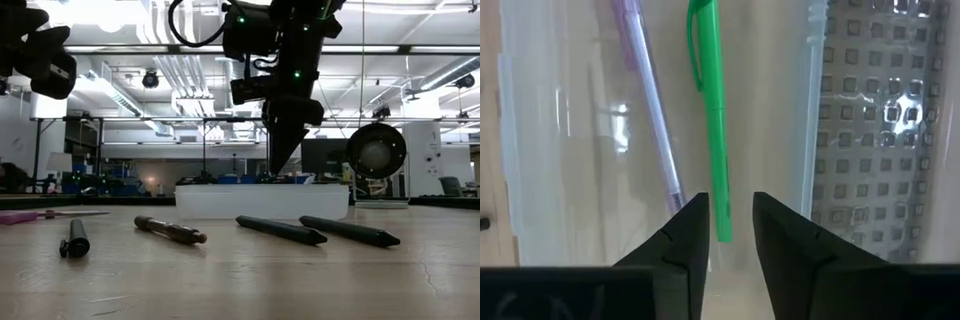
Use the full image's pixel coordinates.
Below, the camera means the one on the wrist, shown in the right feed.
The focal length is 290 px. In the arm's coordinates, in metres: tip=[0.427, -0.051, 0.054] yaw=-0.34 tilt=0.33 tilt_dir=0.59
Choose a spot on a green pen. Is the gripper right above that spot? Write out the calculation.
Green pen: at (711, 126)
Where the gripper would land: (710, 184)
Offset right in the image ~ -0.001 m
Offset up in the image ~ 0.032 m
Image right, in the arm's axes = (cos(yaw), sin(yaw)) = (cos(-0.34), sin(-0.34)) = (0.943, -0.333)
Image up, in the arm's axes = (-sin(yaw), cos(yaw)) = (0.333, 0.943)
Move = offset right * image right + offset up * image up = -0.001 * (0.943, -0.333) + 0.032 * (0.333, 0.943) = (0.010, 0.031) m
Goal = tip + move = (0.427, -0.051) + (0.010, 0.031) = (0.437, -0.020) m
Distance to move = sqrt(0.010**2 + 0.031**2) = 0.033 m
Lined up (within 0.02 m)? 0.033 >= 0.02, so no
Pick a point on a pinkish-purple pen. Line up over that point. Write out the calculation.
Pinkish-purple pen: at (655, 116)
Where the gripper would land: (710, 184)
Offset right in the image ~ -0.030 m
Offset up in the image ~ 0.036 m
Image right, in the arm's axes = (cos(yaw), sin(yaw)) = (cos(-0.34), sin(-0.34)) = (0.943, -0.333)
Image up, in the arm's axes = (-sin(yaw), cos(yaw)) = (0.333, 0.943)
Move = offset right * image right + offset up * image up = -0.030 * (0.943, -0.333) + 0.036 * (0.333, 0.943) = (-0.016, 0.044) m
Goal = tip + move = (0.427, -0.051) + (-0.016, 0.044) = (0.411, -0.007) m
Distance to move = sqrt((-0.016)**2 + 0.044**2) = 0.047 m
Lined up already (within 0.02 m)? 0.047 >= 0.02, so no
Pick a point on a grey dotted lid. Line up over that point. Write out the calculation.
Grey dotted lid: at (880, 133)
Where the gripper would land: (710, 184)
Offset right in the image ~ 0.115 m
Offset up in the image ~ 0.028 m
Image right, in the arm's axes = (cos(yaw), sin(yaw)) = (cos(-0.34), sin(-0.34)) = (0.943, -0.333)
Image up, in the arm's axes = (-sin(yaw), cos(yaw)) = (0.333, 0.943)
Move = offset right * image right + offset up * image up = 0.115 * (0.943, -0.333) + 0.028 * (0.333, 0.943) = (0.118, -0.012) m
Goal = tip + move = (0.427, -0.051) + (0.118, -0.012) = (0.545, -0.063) m
Distance to move = sqrt(0.118**2 + (-0.012)**2) = 0.119 m
Lined up already (within 0.02 m)? 0.119 >= 0.02, so no
